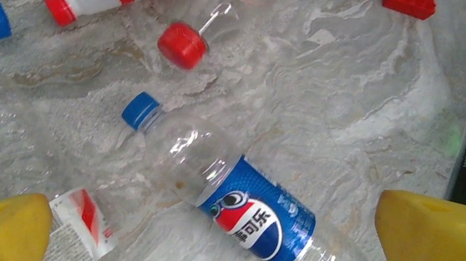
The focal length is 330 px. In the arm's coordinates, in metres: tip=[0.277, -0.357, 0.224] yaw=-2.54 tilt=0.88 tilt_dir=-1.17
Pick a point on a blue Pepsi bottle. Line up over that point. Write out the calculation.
Blue Pepsi bottle: at (306, 252)
Where the gripper would land: (157, 223)
Gap right in the picture ≈ 0.108 m
Gap up in the picture ≈ -0.021 m
Picture right, in the arm's axes = (cos(yaw), sin(yaw)) = (cos(-2.54), sin(-2.54)) = (-0.824, -0.566)
Picture up, in the arm's axes = (-sin(yaw), cos(yaw)) = (0.566, -0.824)
Move = gap right × picture right + gap up × picture up = 0.108 × (-0.824, -0.566) + (-0.021) × (0.566, -0.824) = (-0.101, -0.044) m
Goal = tip + move = (0.277, -0.357) + (-0.101, -0.044) = (0.176, -0.401) m
Length of the move = √((-0.101)² + (-0.044)²) = 0.110 m
Lined up already (within 0.02 m)? 0.110 ≥ 0.02, so no
